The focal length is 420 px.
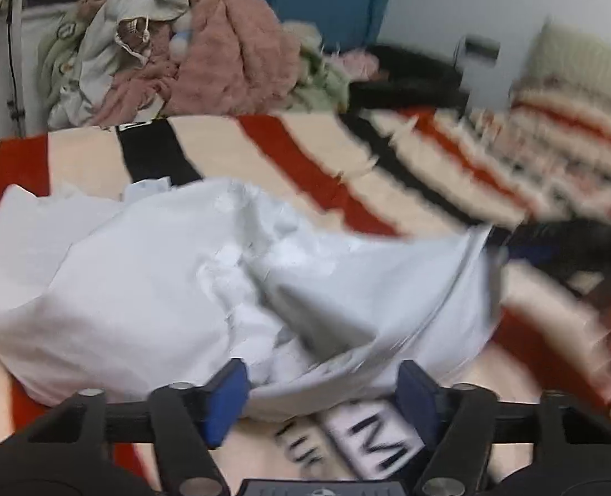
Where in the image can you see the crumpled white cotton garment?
(187, 281)

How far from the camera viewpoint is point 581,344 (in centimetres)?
38.2

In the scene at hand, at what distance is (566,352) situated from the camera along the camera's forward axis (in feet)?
1.209

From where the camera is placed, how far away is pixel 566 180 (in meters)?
0.895

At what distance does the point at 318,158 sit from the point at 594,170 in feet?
3.027

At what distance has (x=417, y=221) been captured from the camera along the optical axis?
0.565 metres

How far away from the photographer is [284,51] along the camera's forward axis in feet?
4.187

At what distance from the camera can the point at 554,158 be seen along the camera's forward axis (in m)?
1.040

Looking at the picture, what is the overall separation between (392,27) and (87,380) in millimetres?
2294

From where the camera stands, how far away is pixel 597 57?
112.6 cm

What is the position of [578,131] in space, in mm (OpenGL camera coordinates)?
(889, 395, -1116)

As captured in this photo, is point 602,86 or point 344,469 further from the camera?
point 602,86

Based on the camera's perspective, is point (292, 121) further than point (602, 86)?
No

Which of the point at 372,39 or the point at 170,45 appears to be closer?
the point at 170,45

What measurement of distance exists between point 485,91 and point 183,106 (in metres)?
1.346

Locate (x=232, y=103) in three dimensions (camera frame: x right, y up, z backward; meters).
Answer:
(-0.214, 0.421, -1.147)

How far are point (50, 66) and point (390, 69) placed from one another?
1.525 meters

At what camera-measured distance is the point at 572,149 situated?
1.085m
